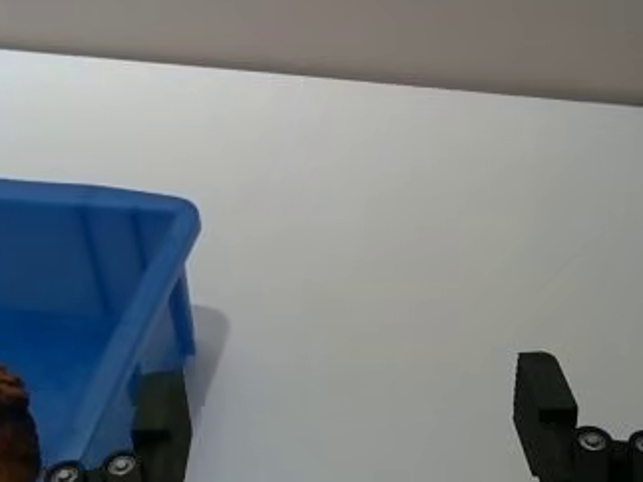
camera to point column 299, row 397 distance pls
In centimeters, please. 33.9 centimeters
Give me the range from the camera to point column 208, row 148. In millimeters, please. 475 millimeters
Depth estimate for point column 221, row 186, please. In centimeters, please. 44.9 centimeters
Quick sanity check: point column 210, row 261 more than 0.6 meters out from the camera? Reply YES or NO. NO
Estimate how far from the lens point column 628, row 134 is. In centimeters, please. 46.8 centimeters
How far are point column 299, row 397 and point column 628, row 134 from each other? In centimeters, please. 26.7 centimeters
